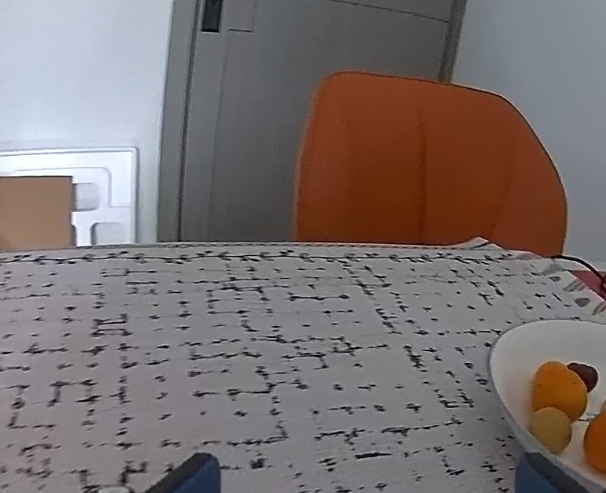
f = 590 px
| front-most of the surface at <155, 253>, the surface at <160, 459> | the surface at <160, 459> |
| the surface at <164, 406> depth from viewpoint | 33 cm |
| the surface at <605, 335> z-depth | 41 cm |
